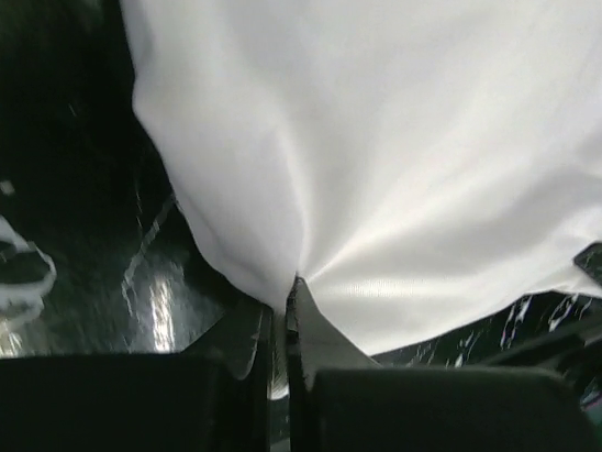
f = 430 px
**Question:** What's the z-distance of the surface at [152, 14] from the camera?
**Answer:** 95 millimeters

**Question:** The surface at [66, 142] — depth?
**Answer:** 103 millimeters

**Question:** Depth check: is the surface at [359, 91] in front of the surface at [548, 56] from the camera's point of view?
**Answer:** Yep

**Question:** Camera-to-surface at [80, 89] range?
**Answer:** 98 millimeters

**Question:** What's the distance to the surface at [359, 262] from the camera position?
**Answer:** 158 millimeters

**Question:** What distance is the surface at [595, 185] from the camera at?
**Answer:** 189 millimeters

**Question:** Compute the norm of the vector from the surface at [548, 56] to the surface at [66, 142].
**Answer:** 164 millimeters

**Question:** Tell me how far it is between the surface at [359, 91] and the surface at [80, 89].
**Answer:** 78 millimeters

